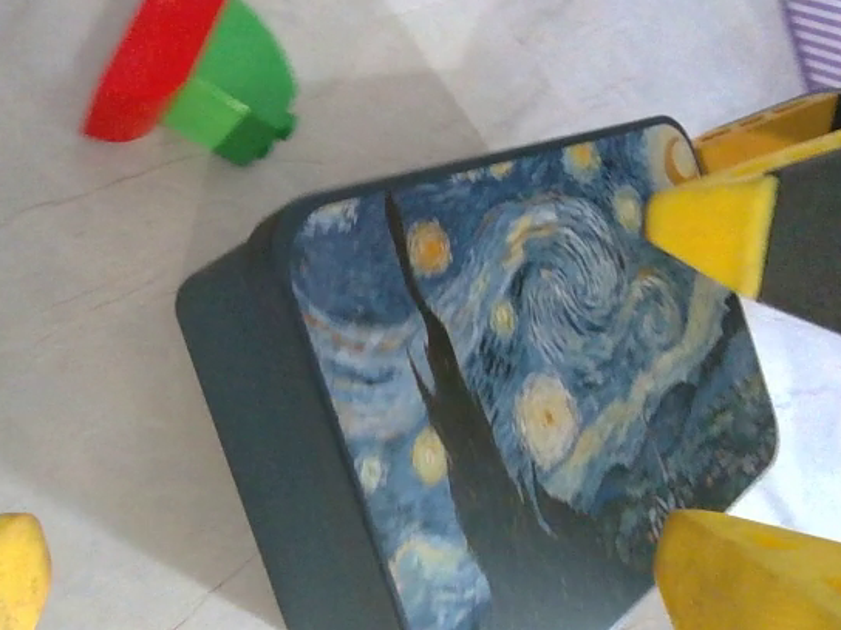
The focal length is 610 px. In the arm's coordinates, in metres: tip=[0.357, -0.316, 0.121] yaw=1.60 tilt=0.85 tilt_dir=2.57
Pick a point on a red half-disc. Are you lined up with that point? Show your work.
Red half-disc: pixel (149, 68)
Spot straight below the gripper: (162, 503)
Offset right in the picture ≈ -0.020 m
Offset up in the picture ≈ 0.113 m
Picture right, in the arm's axes = (cos(yaw), sin(yaw)) = (cos(1.60), sin(1.60)) = (-0.029, 1.000)
Picture up, in the arm's axes = (-sin(yaw), cos(yaw)) = (-1.000, -0.029)
Move = offset right × picture right + offset up × picture up = -0.020 × (-0.029, 1.000) + 0.113 × (-1.000, -0.029) = (-0.112, -0.023) m
Goal = tip + move = (0.357, -0.316) + (-0.112, -0.023) = (0.245, -0.339) m
Distance to move = √((-0.112)² + (-0.023)²) = 0.114 m
Lined up (within 0.02 m)? 0.114 ≥ 0.02, so no
